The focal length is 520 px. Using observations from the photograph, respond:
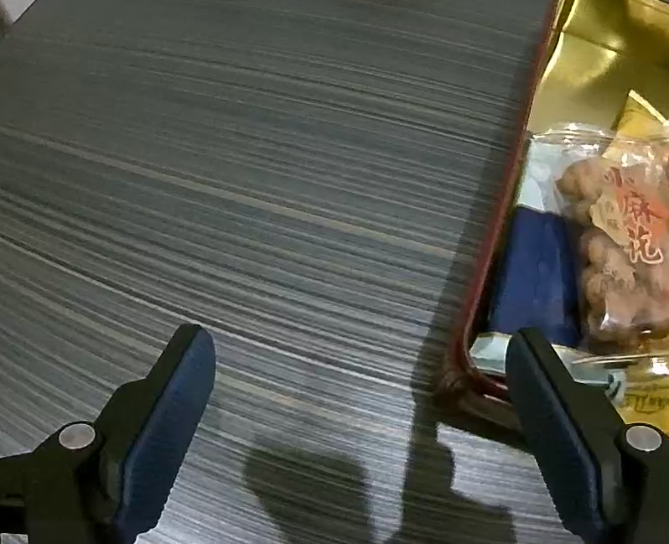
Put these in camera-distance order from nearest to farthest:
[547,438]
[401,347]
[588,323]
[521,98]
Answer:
[547,438]
[588,323]
[401,347]
[521,98]

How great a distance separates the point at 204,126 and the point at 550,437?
0.216 metres

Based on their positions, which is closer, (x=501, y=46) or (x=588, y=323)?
(x=588, y=323)

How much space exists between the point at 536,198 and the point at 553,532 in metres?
0.130

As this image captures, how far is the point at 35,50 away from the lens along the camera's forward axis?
0.916 ft

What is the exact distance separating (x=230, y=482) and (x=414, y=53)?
0.231 meters

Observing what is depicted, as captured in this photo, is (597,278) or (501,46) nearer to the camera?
(597,278)

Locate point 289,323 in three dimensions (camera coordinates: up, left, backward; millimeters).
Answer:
(-21, 18, -202)

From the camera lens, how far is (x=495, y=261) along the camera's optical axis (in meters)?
0.175

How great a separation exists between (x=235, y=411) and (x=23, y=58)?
0.888 feet

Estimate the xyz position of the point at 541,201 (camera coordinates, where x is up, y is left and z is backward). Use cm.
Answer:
(2.6, -8.0, -18.7)

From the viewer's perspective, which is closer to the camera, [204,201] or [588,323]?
[588,323]

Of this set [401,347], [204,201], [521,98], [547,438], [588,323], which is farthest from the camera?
[521,98]

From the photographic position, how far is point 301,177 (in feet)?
0.756

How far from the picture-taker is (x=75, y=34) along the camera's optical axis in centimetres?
28.3

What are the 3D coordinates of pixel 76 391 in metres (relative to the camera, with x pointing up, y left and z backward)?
(-0.053, 0.106, -0.191)

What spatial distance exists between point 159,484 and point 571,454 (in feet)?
0.229

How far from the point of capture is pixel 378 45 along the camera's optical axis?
266mm

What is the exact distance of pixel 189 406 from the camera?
3.90 inches

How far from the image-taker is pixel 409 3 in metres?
0.282

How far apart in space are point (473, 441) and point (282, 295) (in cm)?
9.4

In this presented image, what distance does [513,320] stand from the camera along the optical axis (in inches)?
6.28

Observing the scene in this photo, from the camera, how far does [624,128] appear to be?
205mm
